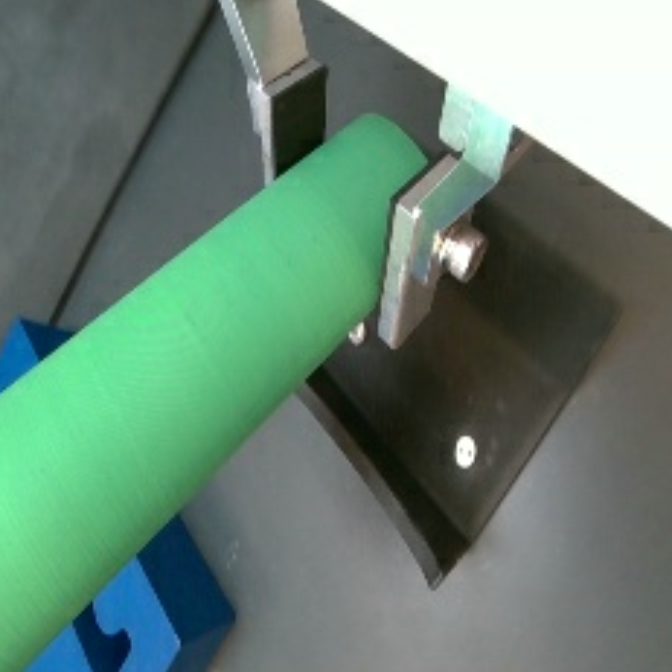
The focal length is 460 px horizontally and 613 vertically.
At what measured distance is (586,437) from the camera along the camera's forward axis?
0.214 m

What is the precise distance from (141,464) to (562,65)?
97 mm

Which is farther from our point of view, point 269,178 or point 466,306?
point 466,306

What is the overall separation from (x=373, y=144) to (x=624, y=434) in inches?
6.13

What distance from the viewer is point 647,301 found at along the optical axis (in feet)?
0.699

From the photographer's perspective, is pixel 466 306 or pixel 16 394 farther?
pixel 466 306

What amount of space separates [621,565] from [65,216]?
0.407m

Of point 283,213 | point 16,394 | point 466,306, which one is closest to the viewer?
point 16,394

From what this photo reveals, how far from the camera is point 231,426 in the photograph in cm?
11.4

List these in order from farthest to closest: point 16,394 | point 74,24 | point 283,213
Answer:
point 74,24 > point 283,213 > point 16,394

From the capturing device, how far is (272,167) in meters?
0.149

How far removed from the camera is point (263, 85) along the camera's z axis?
13.6 centimetres

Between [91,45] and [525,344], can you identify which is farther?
[91,45]

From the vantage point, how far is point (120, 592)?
249mm

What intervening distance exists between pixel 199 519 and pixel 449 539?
17.1 centimetres

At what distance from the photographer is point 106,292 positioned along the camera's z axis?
362mm

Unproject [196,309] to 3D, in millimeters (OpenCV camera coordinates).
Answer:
(-34, -5, 111)

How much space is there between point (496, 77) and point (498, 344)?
0.548ft

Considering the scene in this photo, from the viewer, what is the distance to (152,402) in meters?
0.102

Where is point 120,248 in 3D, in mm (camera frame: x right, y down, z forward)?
(-175, -53, 362)

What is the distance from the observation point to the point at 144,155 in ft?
1.201

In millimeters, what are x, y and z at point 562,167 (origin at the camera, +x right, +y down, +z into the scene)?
(115, -64, 237)

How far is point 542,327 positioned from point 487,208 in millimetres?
54
